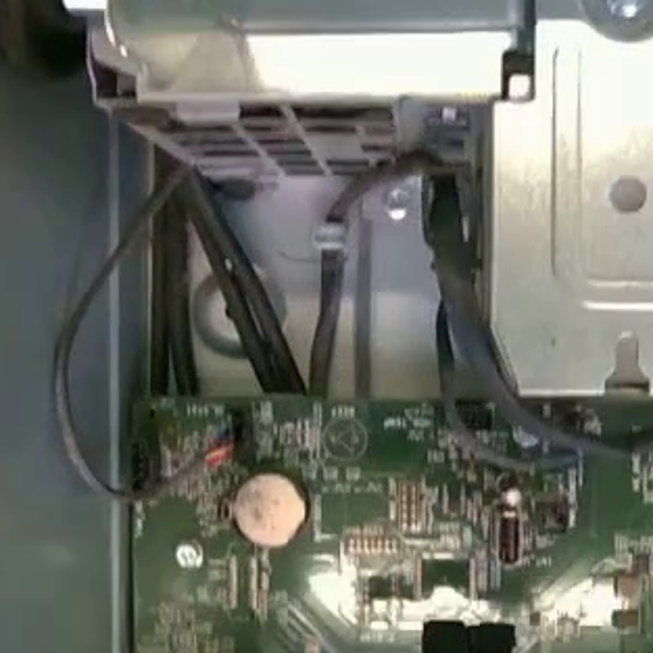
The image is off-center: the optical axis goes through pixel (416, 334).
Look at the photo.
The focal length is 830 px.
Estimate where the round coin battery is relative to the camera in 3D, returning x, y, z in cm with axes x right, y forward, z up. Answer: (-4.1, 22.6, -4.6)
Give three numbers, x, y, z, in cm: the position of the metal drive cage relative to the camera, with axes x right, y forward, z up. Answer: (3.6, 14.7, 2.0)
